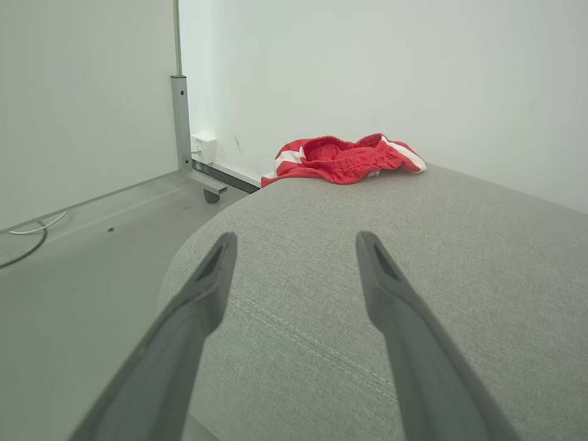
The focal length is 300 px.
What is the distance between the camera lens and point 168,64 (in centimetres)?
87.1

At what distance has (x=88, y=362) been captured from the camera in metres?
0.482

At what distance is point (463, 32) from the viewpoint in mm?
620

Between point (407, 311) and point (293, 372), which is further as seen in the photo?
point (293, 372)

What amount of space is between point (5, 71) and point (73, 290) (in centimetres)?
47.3

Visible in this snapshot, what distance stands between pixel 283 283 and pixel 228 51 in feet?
2.949

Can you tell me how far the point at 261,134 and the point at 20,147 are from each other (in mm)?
620

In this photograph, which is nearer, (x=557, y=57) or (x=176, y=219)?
(x=557, y=57)

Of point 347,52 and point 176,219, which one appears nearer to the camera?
point 347,52

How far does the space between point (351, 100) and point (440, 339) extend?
0.809m

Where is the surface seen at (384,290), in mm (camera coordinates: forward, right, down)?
(80, 25, 19)

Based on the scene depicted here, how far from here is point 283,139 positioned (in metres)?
0.937

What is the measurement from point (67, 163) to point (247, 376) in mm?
785

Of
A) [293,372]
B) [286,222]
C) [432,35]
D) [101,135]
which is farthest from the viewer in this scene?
[101,135]

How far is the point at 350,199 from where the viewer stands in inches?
15.80

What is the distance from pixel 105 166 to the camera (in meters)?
0.827

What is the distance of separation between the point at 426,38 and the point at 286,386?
0.747 metres

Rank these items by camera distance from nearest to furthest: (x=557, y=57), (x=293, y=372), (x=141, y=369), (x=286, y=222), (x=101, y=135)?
(x=141, y=369) → (x=293, y=372) → (x=286, y=222) → (x=557, y=57) → (x=101, y=135)

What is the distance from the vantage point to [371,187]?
0.434 metres

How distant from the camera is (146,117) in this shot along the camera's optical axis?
876 mm

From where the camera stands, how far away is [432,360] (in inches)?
2.41

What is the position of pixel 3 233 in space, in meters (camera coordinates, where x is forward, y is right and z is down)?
(0.675, -0.693, 0.029)

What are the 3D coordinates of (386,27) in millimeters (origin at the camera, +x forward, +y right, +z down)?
(690, 215, -447)
